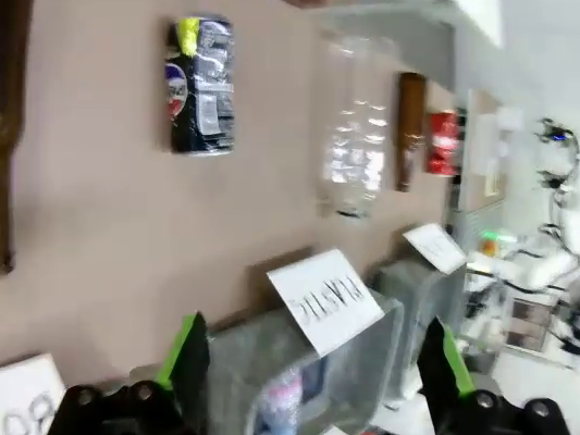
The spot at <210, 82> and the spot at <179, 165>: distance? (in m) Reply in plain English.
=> I'd say 0.081 meters.
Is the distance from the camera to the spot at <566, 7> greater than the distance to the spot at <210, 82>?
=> Yes
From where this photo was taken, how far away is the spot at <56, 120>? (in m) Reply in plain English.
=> That's 0.245 meters.
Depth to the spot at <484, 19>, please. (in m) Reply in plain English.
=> Its depth is about 1.118 meters.
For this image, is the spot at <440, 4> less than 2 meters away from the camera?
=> Yes
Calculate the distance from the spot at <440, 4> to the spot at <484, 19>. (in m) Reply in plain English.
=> ~0.212 meters
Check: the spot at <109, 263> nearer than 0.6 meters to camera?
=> Yes
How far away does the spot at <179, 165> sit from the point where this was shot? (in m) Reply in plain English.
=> 0.336 meters, roughly.
